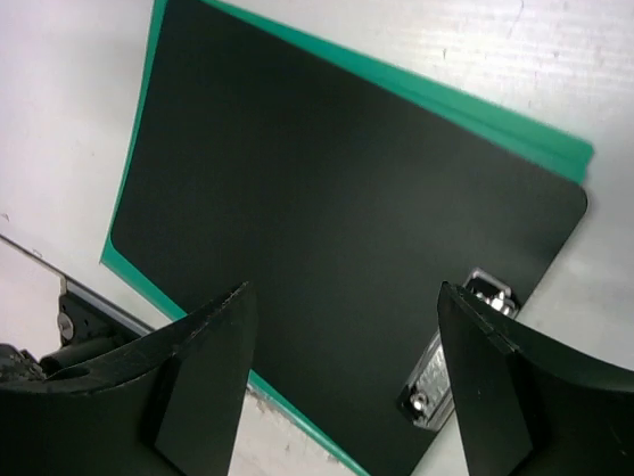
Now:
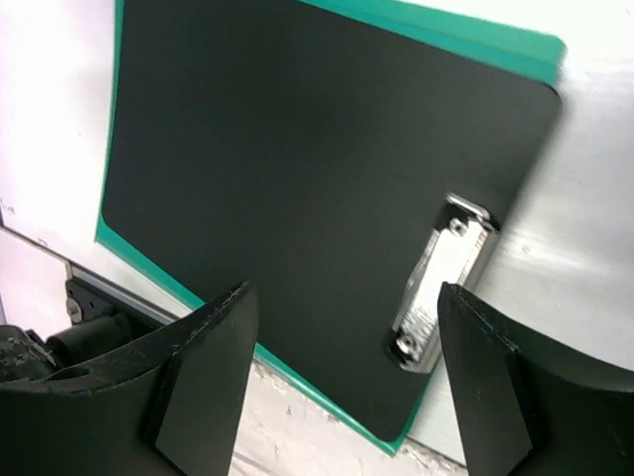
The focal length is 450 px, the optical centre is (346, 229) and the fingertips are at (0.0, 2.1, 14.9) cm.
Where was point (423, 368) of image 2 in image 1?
[434, 425]
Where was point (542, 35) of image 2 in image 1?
[574, 139]
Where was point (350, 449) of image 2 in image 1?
out of view
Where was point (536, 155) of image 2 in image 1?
[560, 244]
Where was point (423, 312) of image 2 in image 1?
[439, 373]
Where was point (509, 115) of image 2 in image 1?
[537, 204]
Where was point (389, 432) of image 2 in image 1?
out of view
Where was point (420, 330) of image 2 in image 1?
[434, 389]
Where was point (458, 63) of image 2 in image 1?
[486, 147]
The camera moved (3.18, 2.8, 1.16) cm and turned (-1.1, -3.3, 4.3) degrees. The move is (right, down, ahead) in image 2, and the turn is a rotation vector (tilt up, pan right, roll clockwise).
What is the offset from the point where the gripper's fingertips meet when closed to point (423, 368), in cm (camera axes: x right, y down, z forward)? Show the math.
In image 1: (434, 425)
Lens distortion: small
Corrected for the turn = (434, 425) rotated by (1.1, 3.3, -4.3) degrees = (475, 409)
Shift in x = 475 - 423 = 52 px
Pixels from centre = 475 - 346 = 129 px
Depth = (focal length * move right - pixels from centre * move ahead) / shift = (450 * 3.18 - 129 * 1.16) / 52 = (1431 - 149.64) / 52 = 1281.36 / 52 = 24.6 cm
Right of the camera = (x - centre x) * depth / focal length = (423 - 346) * 24.6 / 450 = 4.2 cm
Down from the camera = (y - centre y) * depth / focal length = (368 - 229) * 24.6 / 450 = 7.6 cm
Offset = (right, down, depth) - fingertips = (4.2, 7.6, 24.6) - (0.0, 2.1, 14.9) = (4.2, 5.5, 9.7) cm
Between the fingers? no
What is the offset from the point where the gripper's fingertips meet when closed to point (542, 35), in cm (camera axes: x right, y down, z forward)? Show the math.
In image 1: (574, 139)
Lens distortion: small
Corrected for the turn = (574, 139) rotated by (1.1, 3.3, -4.3) degrees = (601, 109)
Shift in y = 109 - 35 = 74 px
Pixels from centre = 109 - 229 = -120 px
Depth = (focal length * move down - pixels from centre * move ahead) / shift = (450 * 2.8 - (-120) * 1.16) / 74 = (1260 - (-139.2)) / 74 = 1399.2 / 74 = 18.9 cm
Right of the camera = (x - centre x) * depth / focal length = (542 - 346) * 18.9 / 450 = 8.2 cm
Down from the camera = (y - centre y) * depth / focal length = (35 - 229) * 18.9 / 450 = -8.1 cm
Offset = (right, down, depth) - fingertips = (8.2, -8.1, 18.9) - (0.0, 2.1, 14.9) = (8.2, -10.2, 4.0) cm
Between the fingers? no
